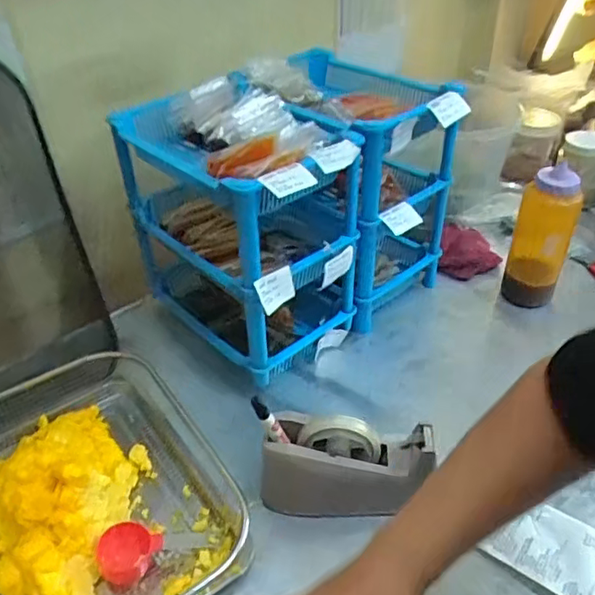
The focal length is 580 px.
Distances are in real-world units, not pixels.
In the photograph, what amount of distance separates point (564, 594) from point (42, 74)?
1.201 meters

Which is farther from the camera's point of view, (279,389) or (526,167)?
(526,167)

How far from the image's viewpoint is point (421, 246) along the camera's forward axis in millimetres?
993

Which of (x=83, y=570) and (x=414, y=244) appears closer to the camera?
(x=83, y=570)

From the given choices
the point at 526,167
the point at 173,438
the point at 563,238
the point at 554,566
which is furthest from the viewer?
the point at 526,167

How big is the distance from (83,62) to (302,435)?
85.3 cm

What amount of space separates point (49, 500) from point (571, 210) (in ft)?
2.677

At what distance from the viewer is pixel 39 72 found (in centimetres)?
113.0

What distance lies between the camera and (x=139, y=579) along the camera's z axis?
627 mm

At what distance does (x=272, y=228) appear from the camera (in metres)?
0.789

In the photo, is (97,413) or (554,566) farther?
(97,413)

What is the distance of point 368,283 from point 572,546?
43.4 cm

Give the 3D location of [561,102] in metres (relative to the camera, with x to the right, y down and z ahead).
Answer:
(0.621, -0.459, 1.362)

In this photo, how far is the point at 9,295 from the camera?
1.021 m

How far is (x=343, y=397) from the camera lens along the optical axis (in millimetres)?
834

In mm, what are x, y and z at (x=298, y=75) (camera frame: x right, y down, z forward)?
(2, -329, 857)

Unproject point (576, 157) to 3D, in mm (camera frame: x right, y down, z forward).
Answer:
(531, -266, 1101)

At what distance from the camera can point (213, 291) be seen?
2.878ft

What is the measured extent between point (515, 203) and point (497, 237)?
0.071 m

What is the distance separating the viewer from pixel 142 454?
2.354 ft

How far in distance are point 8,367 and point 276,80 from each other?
0.719 meters

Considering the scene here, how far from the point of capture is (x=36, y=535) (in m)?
0.593

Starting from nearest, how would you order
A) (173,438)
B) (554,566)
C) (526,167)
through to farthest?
(554,566) → (173,438) → (526,167)
